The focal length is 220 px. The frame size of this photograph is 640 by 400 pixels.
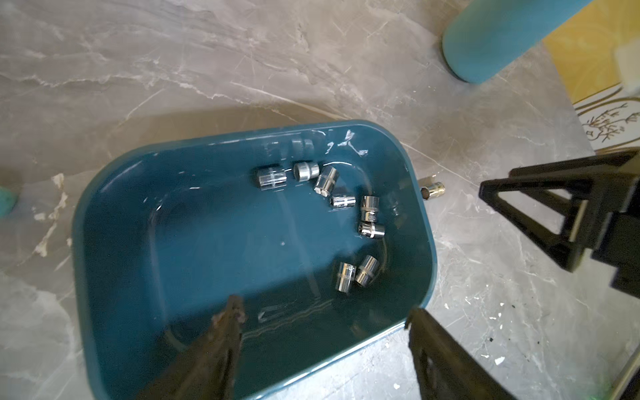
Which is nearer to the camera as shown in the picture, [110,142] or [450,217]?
[110,142]

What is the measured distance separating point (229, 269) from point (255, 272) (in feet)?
0.080

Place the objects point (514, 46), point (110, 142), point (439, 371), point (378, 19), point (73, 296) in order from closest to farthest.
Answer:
1. point (439, 371)
2. point (73, 296)
3. point (110, 142)
4. point (514, 46)
5. point (378, 19)

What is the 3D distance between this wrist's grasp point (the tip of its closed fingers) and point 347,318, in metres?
0.129

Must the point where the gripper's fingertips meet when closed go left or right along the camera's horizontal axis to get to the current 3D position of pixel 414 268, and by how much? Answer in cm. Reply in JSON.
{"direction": "right", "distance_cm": 9.2}

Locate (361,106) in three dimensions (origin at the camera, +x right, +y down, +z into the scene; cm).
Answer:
(5.3, -11.0, 29.9)

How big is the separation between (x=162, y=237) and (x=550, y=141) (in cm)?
62.3

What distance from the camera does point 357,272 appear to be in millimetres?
243

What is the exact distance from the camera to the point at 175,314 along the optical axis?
0.193 meters

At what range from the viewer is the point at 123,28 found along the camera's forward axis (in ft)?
0.755

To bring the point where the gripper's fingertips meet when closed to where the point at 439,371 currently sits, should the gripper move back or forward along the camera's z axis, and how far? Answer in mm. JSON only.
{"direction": "back", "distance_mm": 28}

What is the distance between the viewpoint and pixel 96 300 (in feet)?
0.437

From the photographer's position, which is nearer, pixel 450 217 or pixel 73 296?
pixel 73 296

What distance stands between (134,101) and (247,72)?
11.6 cm

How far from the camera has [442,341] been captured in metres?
0.073

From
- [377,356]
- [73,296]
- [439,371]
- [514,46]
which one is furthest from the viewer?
[514,46]

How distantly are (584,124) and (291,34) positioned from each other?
60.9 cm

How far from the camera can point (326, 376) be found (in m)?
0.223

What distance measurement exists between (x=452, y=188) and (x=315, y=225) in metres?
0.212

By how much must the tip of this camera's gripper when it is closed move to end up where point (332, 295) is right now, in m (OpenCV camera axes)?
(0.012, 0.050, 0.142)

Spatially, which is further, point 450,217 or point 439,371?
point 450,217

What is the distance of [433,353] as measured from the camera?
7.1 centimetres

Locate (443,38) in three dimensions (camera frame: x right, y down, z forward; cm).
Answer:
(19.3, -23.2, 35.4)

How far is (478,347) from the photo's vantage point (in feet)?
0.928

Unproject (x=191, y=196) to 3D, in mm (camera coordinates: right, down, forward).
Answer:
(-124, 2, 215)

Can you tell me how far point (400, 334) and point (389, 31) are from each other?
1.294 ft

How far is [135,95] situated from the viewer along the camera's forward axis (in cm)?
22.1
